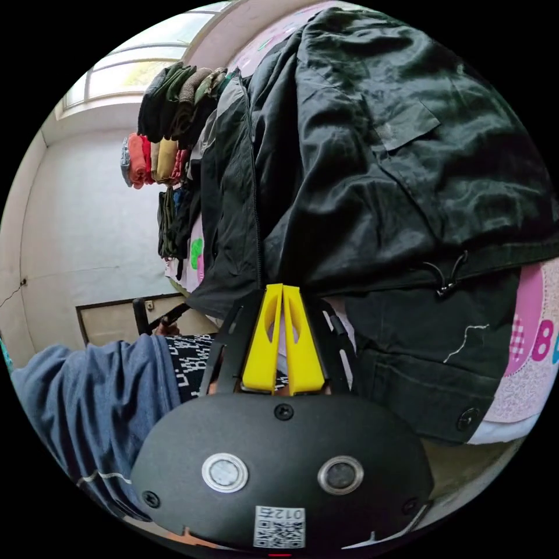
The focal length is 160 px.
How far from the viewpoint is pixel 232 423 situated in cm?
3.9

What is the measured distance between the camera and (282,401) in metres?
0.046

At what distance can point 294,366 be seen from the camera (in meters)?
0.066

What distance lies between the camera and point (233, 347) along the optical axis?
0.071m

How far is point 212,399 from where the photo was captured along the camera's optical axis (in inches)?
1.76

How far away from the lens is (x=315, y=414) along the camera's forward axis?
0.042 metres

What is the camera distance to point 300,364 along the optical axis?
6.6cm

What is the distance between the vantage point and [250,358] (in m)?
0.067

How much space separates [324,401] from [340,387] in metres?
0.014

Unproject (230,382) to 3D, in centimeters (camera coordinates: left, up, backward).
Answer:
(2.0, -3.9, -5.7)

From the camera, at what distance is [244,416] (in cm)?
4.1

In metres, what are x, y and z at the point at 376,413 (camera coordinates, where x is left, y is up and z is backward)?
(-0.033, -0.045, -0.040)

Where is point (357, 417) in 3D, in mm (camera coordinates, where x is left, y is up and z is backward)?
(-26, -44, -40)
